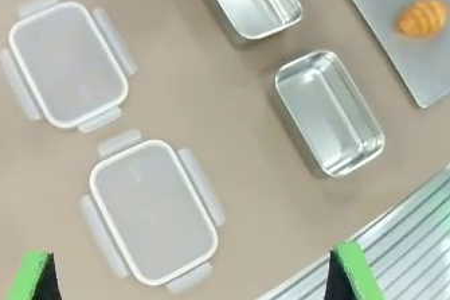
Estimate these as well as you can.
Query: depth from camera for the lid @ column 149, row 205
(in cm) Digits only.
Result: 67
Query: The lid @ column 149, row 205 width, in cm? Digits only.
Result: 13
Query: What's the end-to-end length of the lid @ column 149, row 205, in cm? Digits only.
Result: 19
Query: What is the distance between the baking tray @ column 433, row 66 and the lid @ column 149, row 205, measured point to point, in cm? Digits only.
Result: 60
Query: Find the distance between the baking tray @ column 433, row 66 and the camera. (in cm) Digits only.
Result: 86
